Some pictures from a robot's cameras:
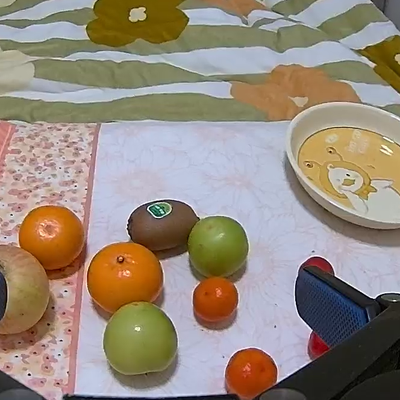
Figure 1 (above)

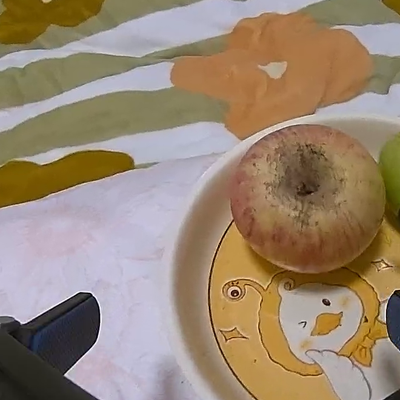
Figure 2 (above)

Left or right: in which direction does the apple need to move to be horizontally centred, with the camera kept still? left
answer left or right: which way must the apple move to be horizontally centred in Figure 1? right
